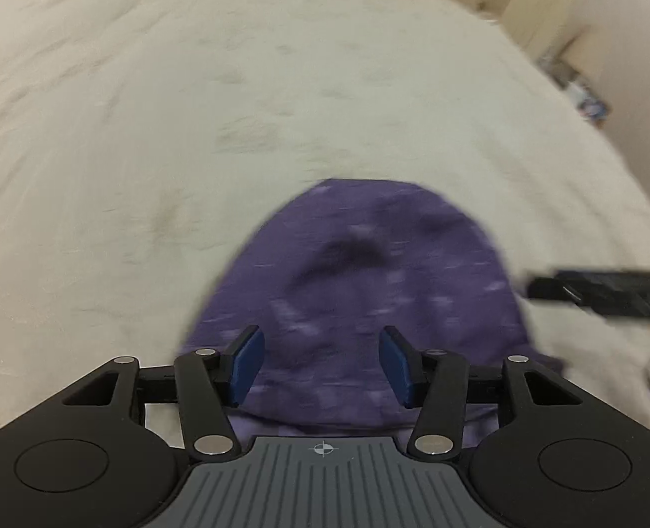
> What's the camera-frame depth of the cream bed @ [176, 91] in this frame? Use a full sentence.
In this image, the depth of the cream bed @ [176, 91] is roughly 29.3 centimetres.
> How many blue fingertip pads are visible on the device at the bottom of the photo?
Two blue fingertip pads are visible.
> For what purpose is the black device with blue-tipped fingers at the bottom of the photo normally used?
It is normally used for grasping and holding objects.
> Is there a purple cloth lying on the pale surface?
Yes, there is.
